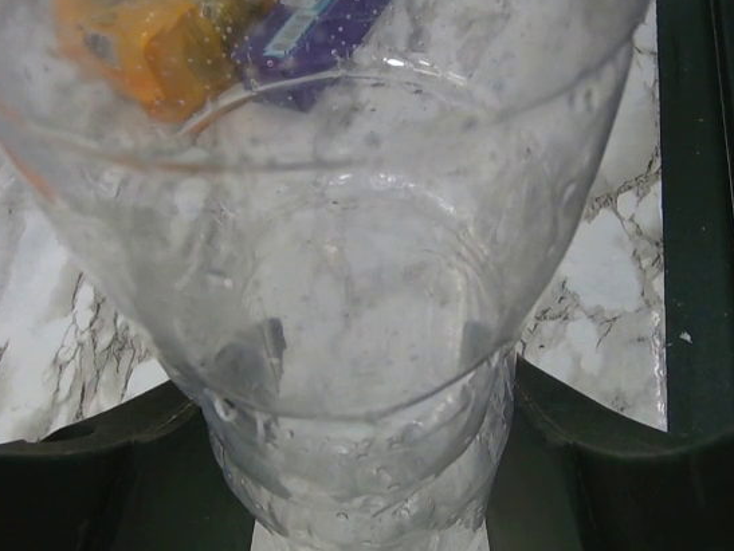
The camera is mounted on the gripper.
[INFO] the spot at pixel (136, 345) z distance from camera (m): 0.31
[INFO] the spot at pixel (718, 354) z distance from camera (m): 0.23
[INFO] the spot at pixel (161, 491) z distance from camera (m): 0.07
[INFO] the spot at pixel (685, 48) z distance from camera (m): 0.31
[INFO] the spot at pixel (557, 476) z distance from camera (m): 0.06
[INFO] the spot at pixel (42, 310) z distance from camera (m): 0.35
